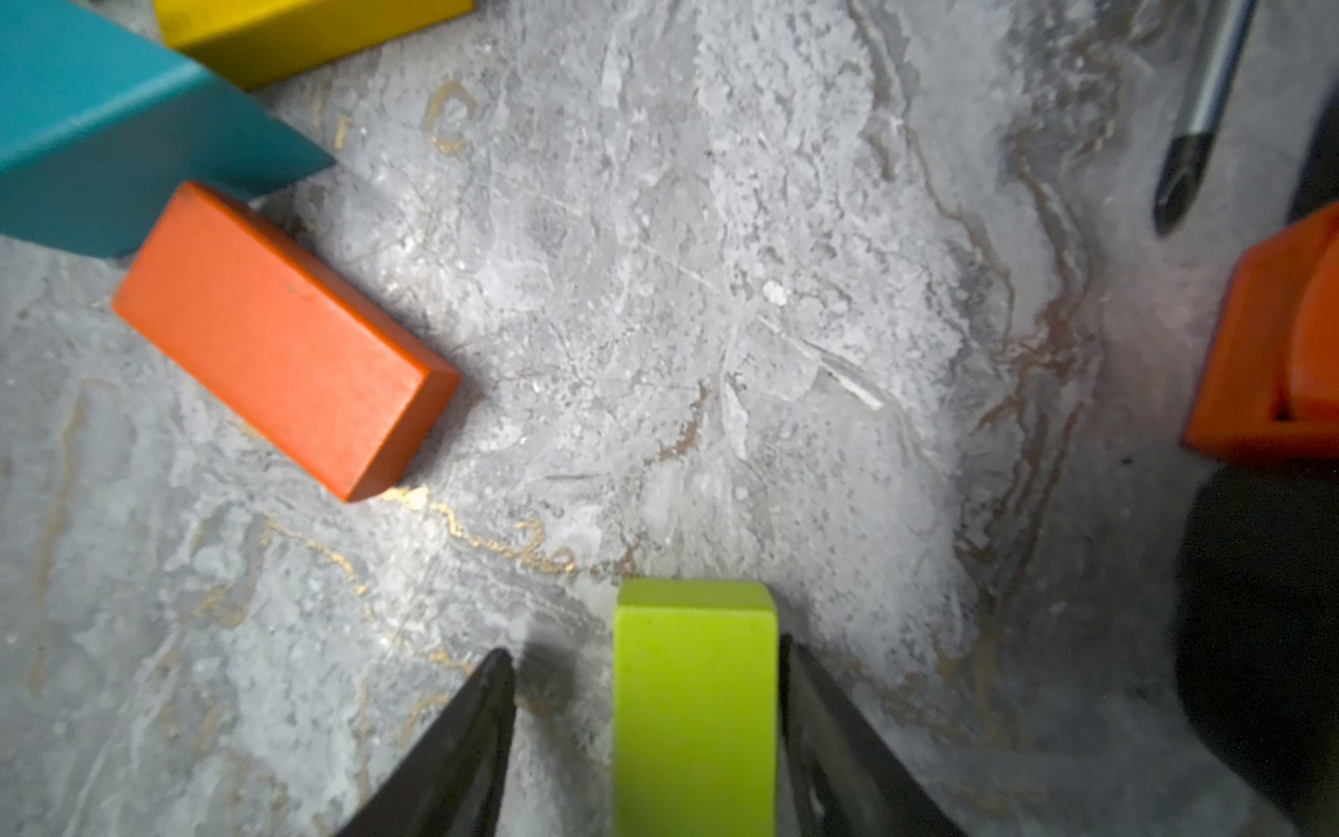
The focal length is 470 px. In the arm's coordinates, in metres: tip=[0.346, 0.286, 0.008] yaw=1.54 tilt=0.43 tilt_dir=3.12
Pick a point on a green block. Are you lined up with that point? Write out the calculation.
Green block: at (694, 632)
Spot straight below the gripper: (651, 676)
Offset right in the picture ≈ 0.008 m
Offset up in the picture ≈ 0.015 m
Picture right, in the arm's axes = (cos(yaw), sin(yaw)) = (cos(1.54), sin(1.54)) = (0.031, 1.000)
Picture up, in the arm's axes = (-sin(yaw), cos(yaw)) = (-1.000, 0.031)
Move = offset right · picture right + offset up · picture up = 0.008 · (0.031, 1.000) + 0.015 · (-1.000, 0.031) = (-0.015, 0.008) m
Target = tip + move = (0.346, 0.286) + (-0.015, 0.008) = (0.331, 0.294) m
Length of the move = √((-0.015)² + 0.008²) = 0.017 m
Lined up (within 0.02 m)? 0.017 < 0.02, so yes
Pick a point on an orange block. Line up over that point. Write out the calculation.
Orange block: at (230, 298)
Spot straight below the gripper: (651, 676)
Offset right in the picture ≈ -0.077 m
Offset up in the picture ≈ 0.069 m
Picture right, in the arm's axes = (cos(yaw), sin(yaw)) = (cos(1.54), sin(1.54)) = (0.031, 1.000)
Picture up, in the arm's axes = (-sin(yaw), cos(yaw)) = (-1.000, 0.031)
Move = offset right · picture right + offset up · picture up = -0.077 · (0.031, 1.000) + 0.069 · (-1.000, 0.031) = (-0.071, -0.075) m
Target = tip + move = (0.346, 0.286) + (-0.071, -0.075) = (0.275, 0.211) m
Length of the move = √((-0.071)² + (-0.075)²) = 0.103 m
Already lined up (within 0.02 m)? 0.103 ≥ 0.02, so no
